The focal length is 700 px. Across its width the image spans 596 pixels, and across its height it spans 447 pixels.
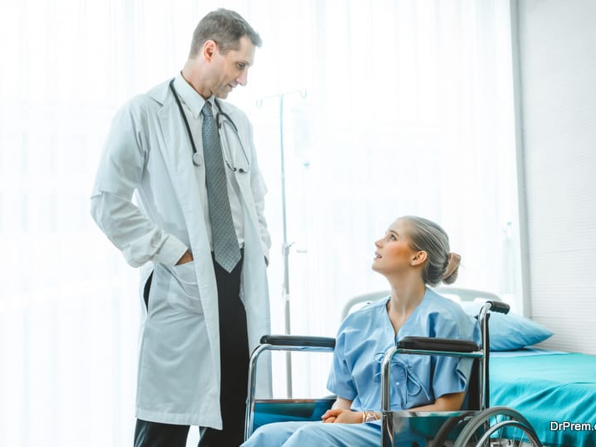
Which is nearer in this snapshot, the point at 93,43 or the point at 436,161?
the point at 93,43

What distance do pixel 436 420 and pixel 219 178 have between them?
87cm

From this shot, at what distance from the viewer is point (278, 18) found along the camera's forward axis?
131 inches

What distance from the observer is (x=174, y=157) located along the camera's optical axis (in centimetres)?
189

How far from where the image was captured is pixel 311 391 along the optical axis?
3291 millimetres

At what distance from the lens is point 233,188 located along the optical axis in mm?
2045

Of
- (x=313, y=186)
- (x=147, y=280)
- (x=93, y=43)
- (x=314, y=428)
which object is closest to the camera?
(x=314, y=428)

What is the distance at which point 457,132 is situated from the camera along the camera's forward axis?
383 cm

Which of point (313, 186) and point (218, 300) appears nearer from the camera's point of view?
point (218, 300)

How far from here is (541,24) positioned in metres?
3.78

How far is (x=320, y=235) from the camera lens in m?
3.34

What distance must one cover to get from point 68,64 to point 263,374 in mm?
1562

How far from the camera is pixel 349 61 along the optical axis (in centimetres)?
352

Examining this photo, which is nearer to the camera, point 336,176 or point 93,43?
point 93,43

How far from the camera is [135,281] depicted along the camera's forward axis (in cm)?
287

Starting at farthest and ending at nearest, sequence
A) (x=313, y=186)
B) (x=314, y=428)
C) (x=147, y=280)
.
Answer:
1. (x=313, y=186)
2. (x=147, y=280)
3. (x=314, y=428)

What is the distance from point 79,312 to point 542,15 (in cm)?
284

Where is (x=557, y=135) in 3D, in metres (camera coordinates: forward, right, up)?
(3.64, 1.35, 0.46)

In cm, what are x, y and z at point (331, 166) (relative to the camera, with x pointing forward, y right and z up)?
(344, 17, 28)

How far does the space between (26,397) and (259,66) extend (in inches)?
69.0

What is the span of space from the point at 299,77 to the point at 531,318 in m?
1.86

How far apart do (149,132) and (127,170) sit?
0.41ft

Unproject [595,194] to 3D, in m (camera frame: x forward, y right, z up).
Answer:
(3.38, 1.45, 0.14)
